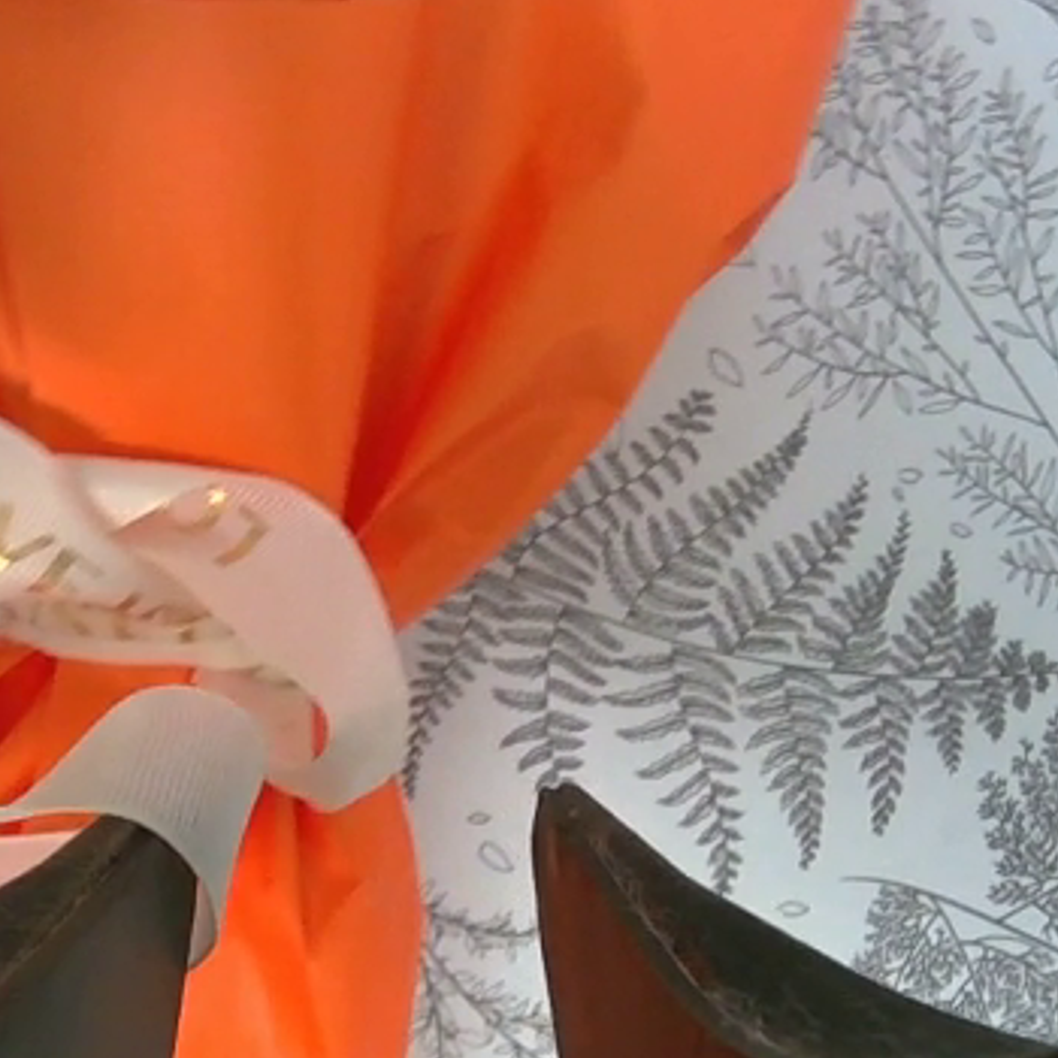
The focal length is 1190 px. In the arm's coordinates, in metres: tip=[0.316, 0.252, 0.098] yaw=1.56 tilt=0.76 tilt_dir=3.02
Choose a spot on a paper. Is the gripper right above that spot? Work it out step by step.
Paper: at (315, 207)
Where the gripper would land: (351, 775)
Error right in the picture ≈ -0.006 m
Error up in the picture ≈ 0.075 m
Picture right, in the arm's axes = (cos(yaw), sin(yaw)) = (cos(1.56), sin(1.56)) = (0.011, 1.000)
Picture up, in the arm's axes = (-sin(yaw), cos(yaw)) = (-1.000, 0.011)
Move = error right × picture right + error up × picture up = -0.006 × (0.011, 1.000) + 0.075 × (-1.000, 0.011) = (-0.075, -0.005) m
New position = tip + move = (0.316, 0.252) + (-0.075, -0.005) = (0.241, 0.247) m
Distance to move = √((-0.075)² + (-0.005)²) = 0.075 m
Lined up (within 0.02 m)? 0.075 ≥ 0.02, so no
